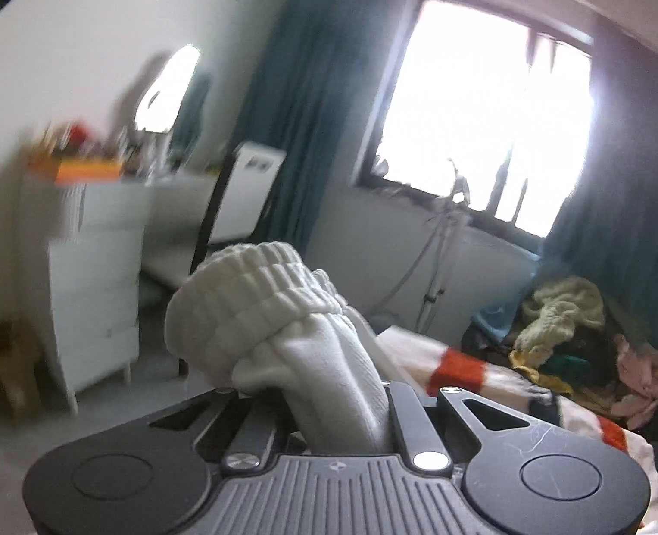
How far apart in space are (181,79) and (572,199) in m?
1.981

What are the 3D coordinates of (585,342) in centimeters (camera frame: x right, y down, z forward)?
(106.0, 29.3, 98.6)

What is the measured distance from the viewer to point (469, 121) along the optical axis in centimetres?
157.2

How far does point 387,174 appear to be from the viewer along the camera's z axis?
1783 mm

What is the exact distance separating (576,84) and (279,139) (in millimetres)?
1836

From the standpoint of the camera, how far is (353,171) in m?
1.720

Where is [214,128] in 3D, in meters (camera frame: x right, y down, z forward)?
(-0.667, -0.816, 1.666)

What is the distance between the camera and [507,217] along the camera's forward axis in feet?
5.177

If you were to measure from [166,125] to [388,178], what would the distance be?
1225 millimetres

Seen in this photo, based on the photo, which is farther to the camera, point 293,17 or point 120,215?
point 293,17

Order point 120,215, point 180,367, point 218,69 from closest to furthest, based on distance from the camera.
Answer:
1. point 120,215
2. point 180,367
3. point 218,69

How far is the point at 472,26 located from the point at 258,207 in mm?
1714

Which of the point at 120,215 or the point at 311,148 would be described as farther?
the point at 311,148

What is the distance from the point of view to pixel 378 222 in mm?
1711

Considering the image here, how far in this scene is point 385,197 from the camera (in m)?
1.691

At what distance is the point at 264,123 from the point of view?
5.728 feet

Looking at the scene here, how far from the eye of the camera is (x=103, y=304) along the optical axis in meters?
0.880

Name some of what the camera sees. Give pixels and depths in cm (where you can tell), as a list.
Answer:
- chair (244, 197): 119.0 cm
- bright window (486, 115)
- white shorts (266, 318)
